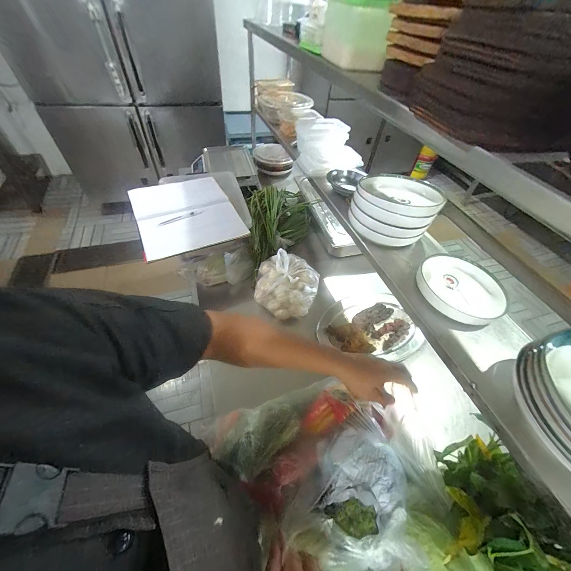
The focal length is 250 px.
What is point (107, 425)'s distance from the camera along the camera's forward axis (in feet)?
0.601

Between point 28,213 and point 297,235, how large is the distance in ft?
6.783

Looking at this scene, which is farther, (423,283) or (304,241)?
(304,241)

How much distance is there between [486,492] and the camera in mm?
408

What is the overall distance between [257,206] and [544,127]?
2.775 ft

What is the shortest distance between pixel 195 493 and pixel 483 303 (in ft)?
1.945

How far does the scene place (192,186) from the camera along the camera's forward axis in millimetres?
949

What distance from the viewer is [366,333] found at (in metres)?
0.841

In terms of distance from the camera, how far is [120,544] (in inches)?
6.61

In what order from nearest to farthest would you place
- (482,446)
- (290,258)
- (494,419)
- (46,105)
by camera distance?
(494,419), (482,446), (290,258), (46,105)

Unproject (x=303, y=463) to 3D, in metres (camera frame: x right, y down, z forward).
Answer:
(0.032, 0.310, 0.438)

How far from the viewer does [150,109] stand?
146.5 cm

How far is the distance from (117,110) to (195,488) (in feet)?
6.070

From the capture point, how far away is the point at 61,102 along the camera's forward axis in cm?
137.4

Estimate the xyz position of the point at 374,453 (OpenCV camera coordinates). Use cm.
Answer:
(14.7, 27.9, 41.8)

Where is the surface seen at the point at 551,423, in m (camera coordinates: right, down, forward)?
(0.380, 0.197, 0.359)

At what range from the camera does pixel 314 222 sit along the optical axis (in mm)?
1149

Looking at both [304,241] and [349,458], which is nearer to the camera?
[349,458]

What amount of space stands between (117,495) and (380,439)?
16.57 inches

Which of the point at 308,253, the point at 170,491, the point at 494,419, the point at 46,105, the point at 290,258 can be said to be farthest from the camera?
the point at 46,105

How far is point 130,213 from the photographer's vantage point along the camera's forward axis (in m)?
1.918

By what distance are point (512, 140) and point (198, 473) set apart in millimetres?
574

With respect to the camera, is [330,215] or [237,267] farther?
[330,215]
